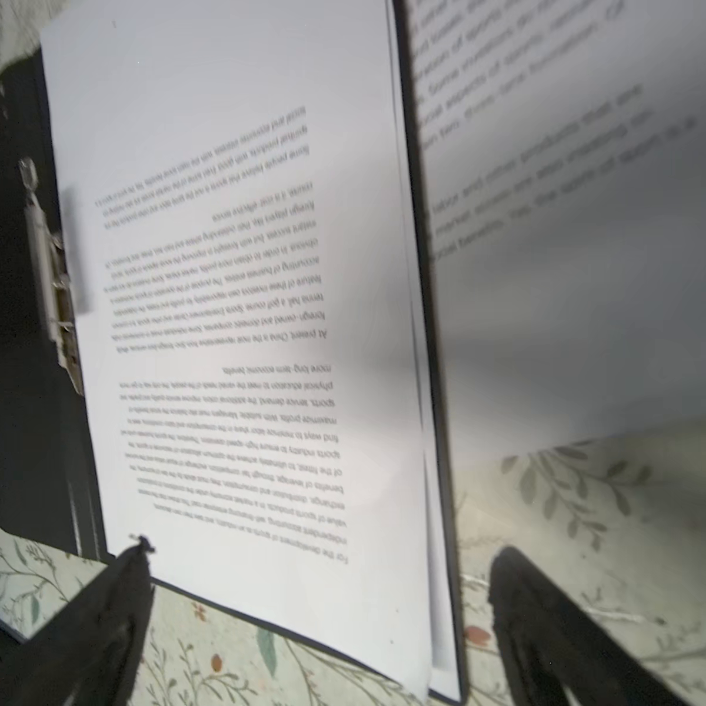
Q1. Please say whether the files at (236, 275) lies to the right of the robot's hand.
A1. No

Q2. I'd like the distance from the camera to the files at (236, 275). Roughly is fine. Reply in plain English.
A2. About 173 mm from the camera.

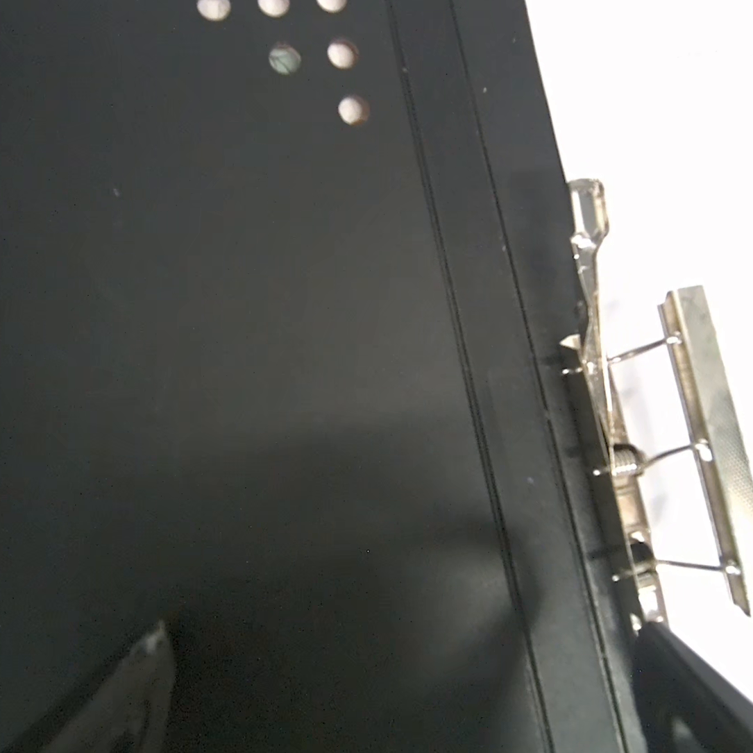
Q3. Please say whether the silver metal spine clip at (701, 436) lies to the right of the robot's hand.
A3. Yes

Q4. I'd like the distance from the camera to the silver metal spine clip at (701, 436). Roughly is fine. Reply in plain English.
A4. About 103 mm from the camera.

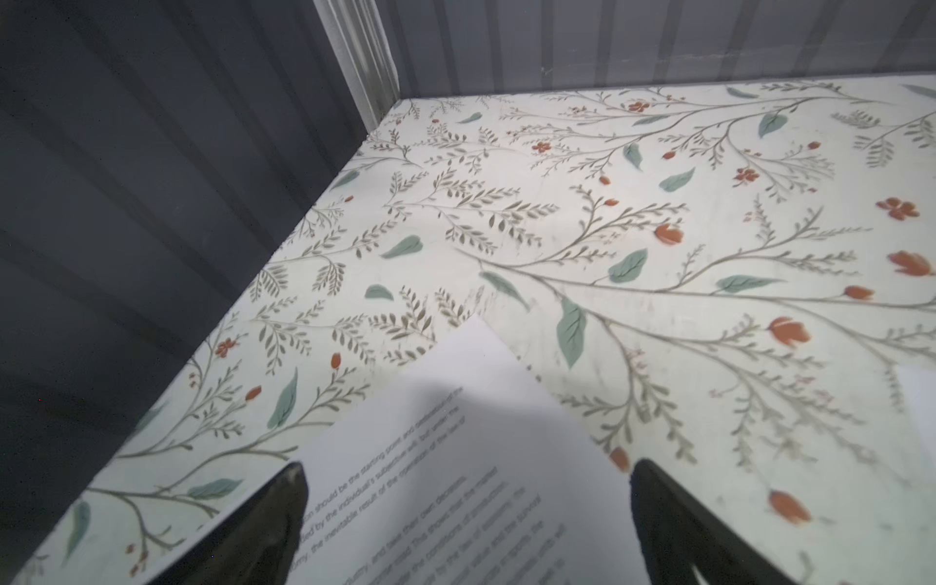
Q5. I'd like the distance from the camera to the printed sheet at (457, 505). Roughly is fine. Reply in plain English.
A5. About 141 mm from the camera.

